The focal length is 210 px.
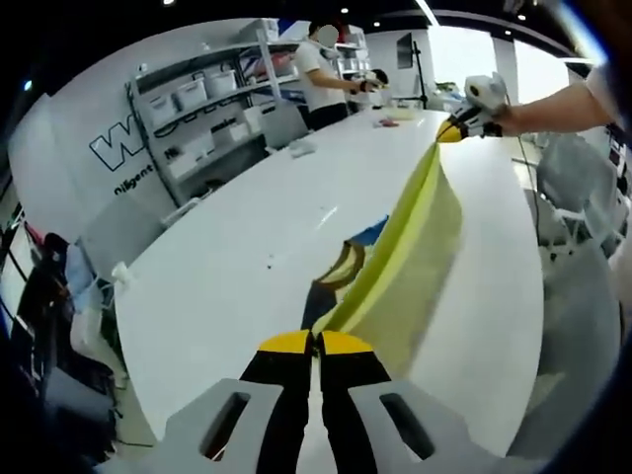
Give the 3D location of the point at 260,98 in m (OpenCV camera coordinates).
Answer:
(-0.852, -1.969, 2.435)

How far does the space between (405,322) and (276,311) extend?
22.7 centimetres

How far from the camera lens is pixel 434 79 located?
11.860 ft

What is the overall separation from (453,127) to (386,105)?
177.2 centimetres

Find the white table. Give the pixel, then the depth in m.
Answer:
(227, 267), 0.479 m

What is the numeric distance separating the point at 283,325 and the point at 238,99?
2.97m

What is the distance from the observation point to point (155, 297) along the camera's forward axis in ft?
1.45

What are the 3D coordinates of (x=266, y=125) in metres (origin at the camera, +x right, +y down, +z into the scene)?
(-0.547, -1.122, 1.872)

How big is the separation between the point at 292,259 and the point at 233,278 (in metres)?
0.15

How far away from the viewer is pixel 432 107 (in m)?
2.37

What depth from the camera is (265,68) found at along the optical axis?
6.479 feet

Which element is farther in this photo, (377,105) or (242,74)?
(242,74)

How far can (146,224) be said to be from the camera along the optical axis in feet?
5.78

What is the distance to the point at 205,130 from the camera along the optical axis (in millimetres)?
2060

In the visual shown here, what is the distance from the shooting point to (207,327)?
0.36 metres

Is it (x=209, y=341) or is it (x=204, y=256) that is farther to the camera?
(x=204, y=256)

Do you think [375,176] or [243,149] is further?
[243,149]

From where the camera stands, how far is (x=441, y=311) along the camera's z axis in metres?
0.29
